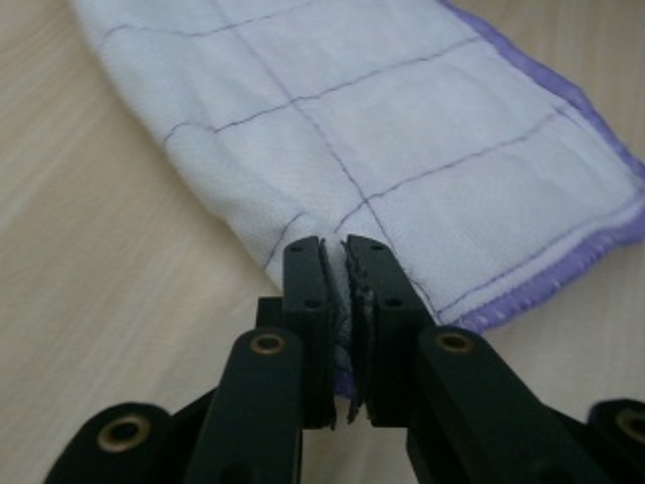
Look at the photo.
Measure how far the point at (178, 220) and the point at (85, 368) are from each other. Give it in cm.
4.7 cm
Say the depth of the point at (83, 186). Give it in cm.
13.1 cm
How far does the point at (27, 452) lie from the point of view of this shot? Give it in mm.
95 mm
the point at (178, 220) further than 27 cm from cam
No
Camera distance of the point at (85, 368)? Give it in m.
0.106 m
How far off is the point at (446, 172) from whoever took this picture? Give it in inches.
4.8 in
